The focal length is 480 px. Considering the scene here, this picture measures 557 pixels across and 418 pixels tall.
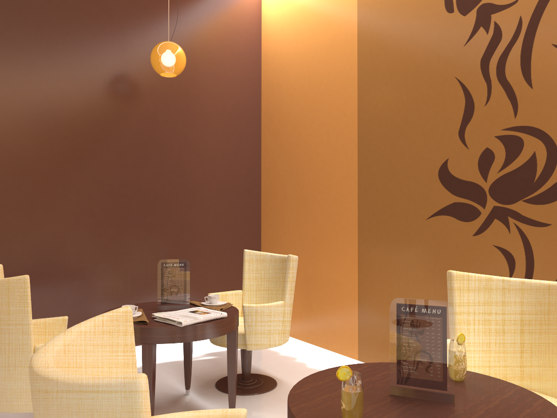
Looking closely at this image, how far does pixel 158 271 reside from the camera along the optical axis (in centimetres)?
316

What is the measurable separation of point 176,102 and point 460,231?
2941 millimetres

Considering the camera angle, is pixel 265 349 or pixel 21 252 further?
pixel 265 349

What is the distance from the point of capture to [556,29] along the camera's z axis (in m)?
2.73

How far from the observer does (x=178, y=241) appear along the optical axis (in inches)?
186

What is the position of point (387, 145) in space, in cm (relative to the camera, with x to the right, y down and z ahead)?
(85, -50, 378)

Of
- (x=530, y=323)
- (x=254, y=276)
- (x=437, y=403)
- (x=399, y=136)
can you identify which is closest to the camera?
(x=437, y=403)

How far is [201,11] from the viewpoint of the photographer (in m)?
4.91

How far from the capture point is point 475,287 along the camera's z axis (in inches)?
97.4

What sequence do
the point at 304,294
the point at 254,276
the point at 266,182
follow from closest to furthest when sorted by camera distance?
the point at 254,276, the point at 304,294, the point at 266,182

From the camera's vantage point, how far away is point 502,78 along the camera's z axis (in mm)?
2991

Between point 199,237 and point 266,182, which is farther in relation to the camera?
point 266,182

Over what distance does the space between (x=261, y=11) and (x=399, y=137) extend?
2.58 m

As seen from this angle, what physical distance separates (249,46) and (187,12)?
0.75 meters

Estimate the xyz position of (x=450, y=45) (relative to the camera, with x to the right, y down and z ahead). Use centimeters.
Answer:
(118, -112, 331)

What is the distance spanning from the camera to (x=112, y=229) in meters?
4.34

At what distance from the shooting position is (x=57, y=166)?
4.05 meters

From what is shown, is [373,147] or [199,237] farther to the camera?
[199,237]

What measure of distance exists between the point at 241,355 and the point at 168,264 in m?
1.03

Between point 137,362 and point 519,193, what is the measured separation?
3.38 meters

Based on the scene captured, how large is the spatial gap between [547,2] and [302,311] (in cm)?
316

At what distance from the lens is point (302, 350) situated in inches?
184

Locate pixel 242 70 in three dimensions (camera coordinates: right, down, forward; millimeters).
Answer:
(-383, -1489, 5187)
